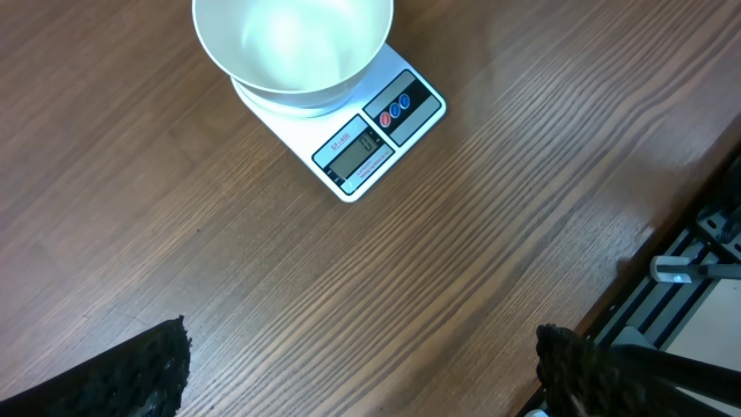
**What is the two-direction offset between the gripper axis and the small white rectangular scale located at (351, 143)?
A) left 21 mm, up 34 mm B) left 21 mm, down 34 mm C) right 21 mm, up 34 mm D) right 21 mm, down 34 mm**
B

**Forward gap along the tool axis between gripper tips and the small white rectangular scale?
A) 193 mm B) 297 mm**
B

